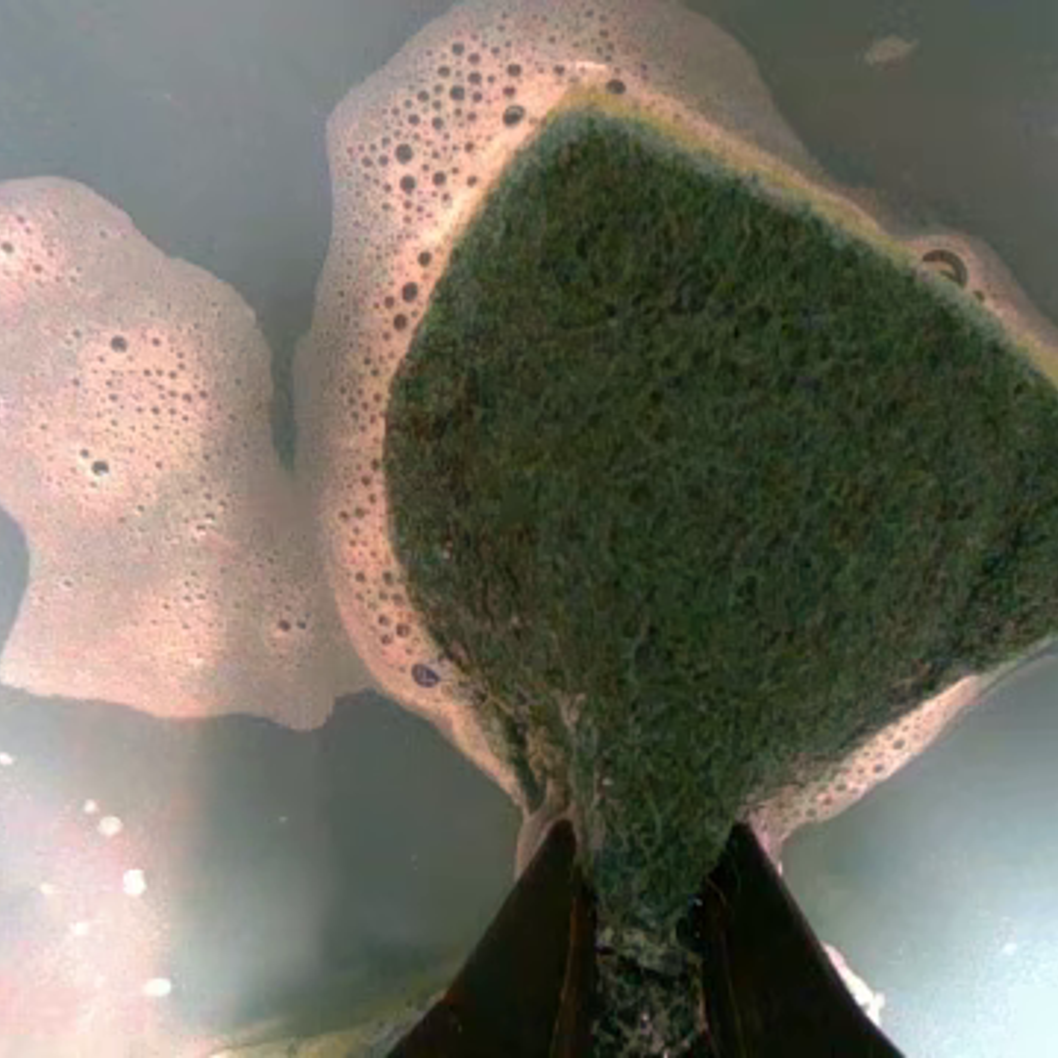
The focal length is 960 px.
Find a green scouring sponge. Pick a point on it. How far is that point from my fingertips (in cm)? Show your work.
Where the fingertips would meet: pixel (638, 868), depth ≈ 9.5 cm
Green scouring sponge: pixel (759, 501), depth ≈ 7.9 cm
Forward = object depth - fingertip depth = 7.9 - 9.5 = -1.6 cm
Right of the fingertips ≈ 1.0 cm
Down from the fingertips ≈ -3.6 cm
Straight-line distance = sqrt(forward^2 + right^2 + down^2) = sqrt((-1.6)^2 + 1.0^2 + (-3.6)^2) = 4.1 cm
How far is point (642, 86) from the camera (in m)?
0.08
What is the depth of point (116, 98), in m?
0.08
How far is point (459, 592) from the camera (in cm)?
8.3
